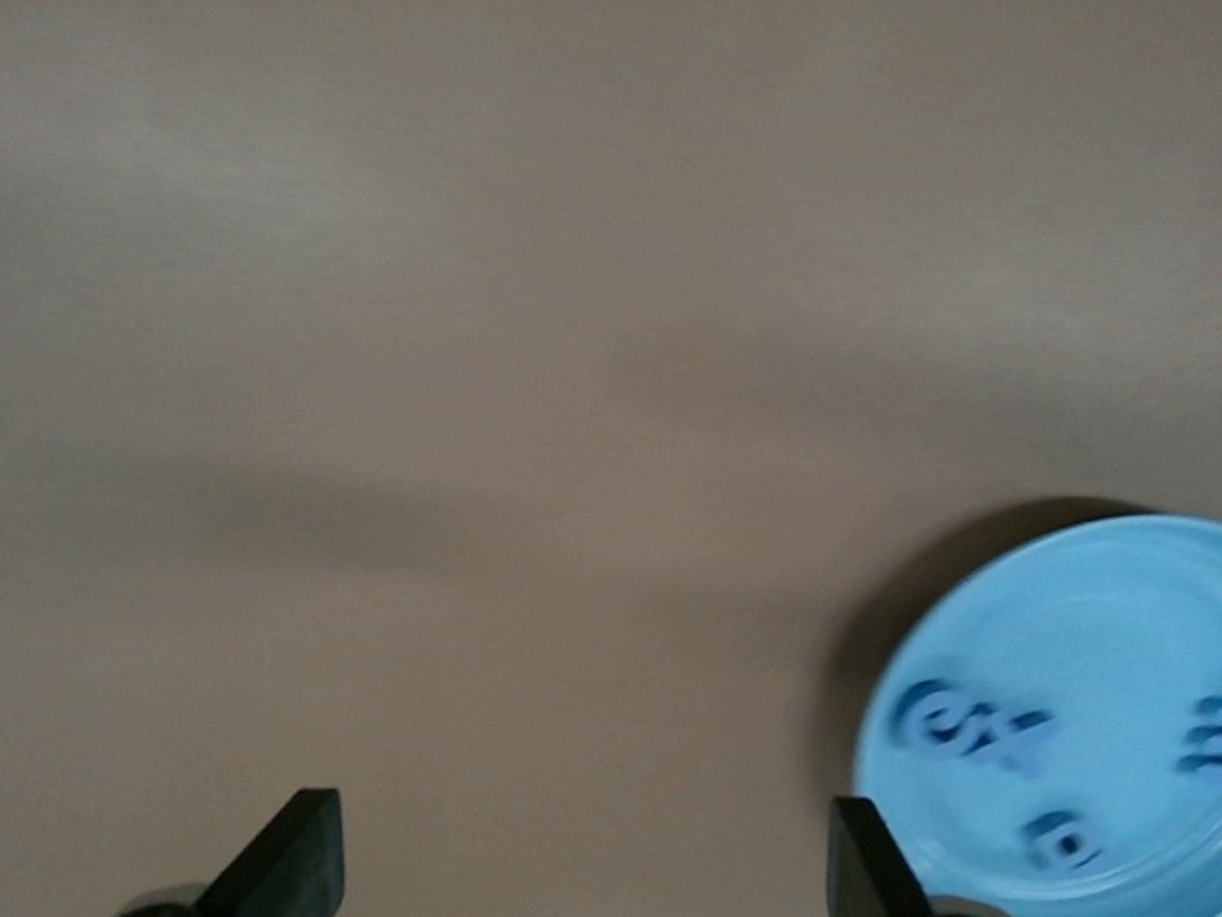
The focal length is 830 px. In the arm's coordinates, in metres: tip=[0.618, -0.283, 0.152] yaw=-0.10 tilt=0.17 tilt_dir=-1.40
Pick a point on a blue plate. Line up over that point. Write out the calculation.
Blue plate: at (1086, 757)
Where the gripper would land: (592, 581)
Offset right in the picture ≈ 0.205 m
Offset up in the picture ≈ -0.085 m
Picture right, in the arm's axes = (cos(yaw), sin(yaw)) = (cos(-0.10), sin(-0.10)) = (0.995, -0.100)
Picture up, in the arm's axes = (-sin(yaw), cos(yaw)) = (0.100, 0.995)
Move = offset right · picture right + offset up · picture up = 0.205 · (0.995, -0.100) + (-0.085) · (0.100, 0.995) = (0.195, -0.105) m
Target = tip + move = (0.618, -0.283) + (0.195, -0.105) = (0.813, -0.388) m
Length of the move = √(0.195² + (-0.105)²) = 0.221 m
Already lined up (within 0.02 m)? 0.221 ≥ 0.02, so no
